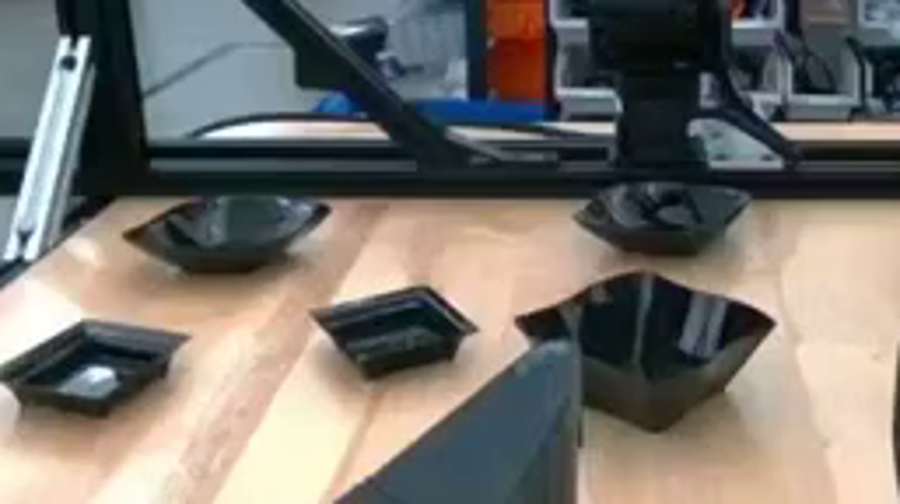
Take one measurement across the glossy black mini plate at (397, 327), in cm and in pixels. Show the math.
True span: about 5.9 cm
Edge pixels: (339, 346), (461, 313)
Span in the image = sqrt((461 - 339)^2 + (346 - 313)^2) = 126 px
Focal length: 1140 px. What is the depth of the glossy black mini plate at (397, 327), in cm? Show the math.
Distance = focal length * true span / span in the image = 1140 * 5.9 / 126 = 53.4 cm
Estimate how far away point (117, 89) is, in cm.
73.7
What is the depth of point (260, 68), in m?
4.505
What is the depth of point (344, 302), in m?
0.554
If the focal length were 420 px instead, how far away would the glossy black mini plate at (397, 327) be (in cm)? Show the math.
Distance = focal length * true span / span in the image = 420 * 5.9 / 126 = 19.7 cm
